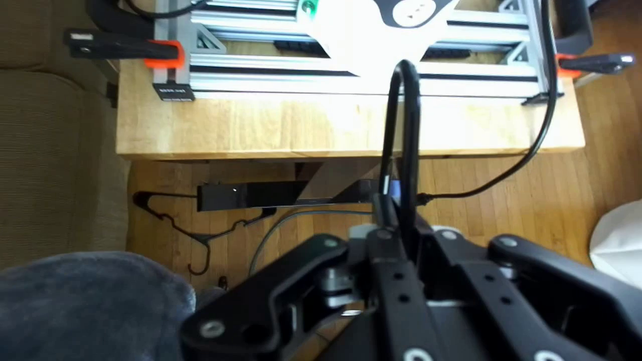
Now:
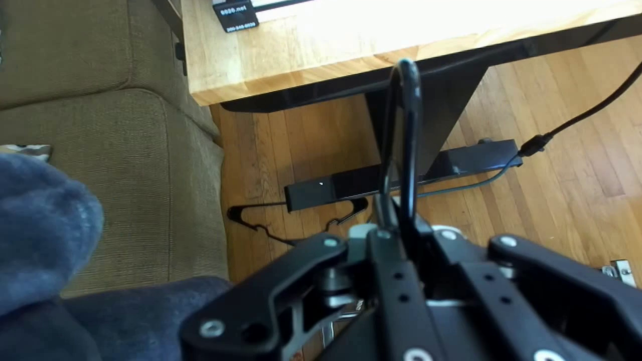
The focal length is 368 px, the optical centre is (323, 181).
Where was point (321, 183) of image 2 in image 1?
[234, 190]
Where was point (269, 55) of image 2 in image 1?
[199, 132]
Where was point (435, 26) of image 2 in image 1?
[345, 138]
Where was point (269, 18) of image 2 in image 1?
[205, 97]
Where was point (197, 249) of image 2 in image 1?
[96, 244]
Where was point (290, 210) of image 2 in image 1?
[199, 210]
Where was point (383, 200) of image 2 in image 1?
on the gripper
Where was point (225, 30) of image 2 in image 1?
[162, 98]
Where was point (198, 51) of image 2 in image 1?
[131, 113]
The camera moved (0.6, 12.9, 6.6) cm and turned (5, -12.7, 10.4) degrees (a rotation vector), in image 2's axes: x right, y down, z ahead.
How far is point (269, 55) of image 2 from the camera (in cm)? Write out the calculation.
Same point in image 1: (199, 132)
Lens distortion: small
Without the rotation = (199, 132) rotated by (-5, 12.7, -10.4) degrees = (281, 181)
Shift in y = 181 - 55 = 126 px
Pixels from centre = 181 - 181 = 0 px
Depth = (focal length * move down - pixels from centre * move ahead) / shift = (368 * 12.9 - 0 * 6.6) / 126 = (4747.2 - 0) / 126 = 4747.2 / 126 = 37.7 cm
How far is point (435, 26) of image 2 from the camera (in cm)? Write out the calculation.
Same point in image 1: (345, 138)
Lens distortion: small
Without the rotation = (345, 138) rotated by (-5, 12.7, -10.4) degrees = (423, 158)
Shift in y = 158 - 26 = 132 px
Pixels from centre = 158 - 181 = -23 px
Depth = (focal length * move down - pixels from centre * move ahead) / shift = (368 * 12.9 - (-23) * 6.6) / 132 = (4747.2 - (-151.8)) / 132 = 4899 / 132 = 37.1 cm
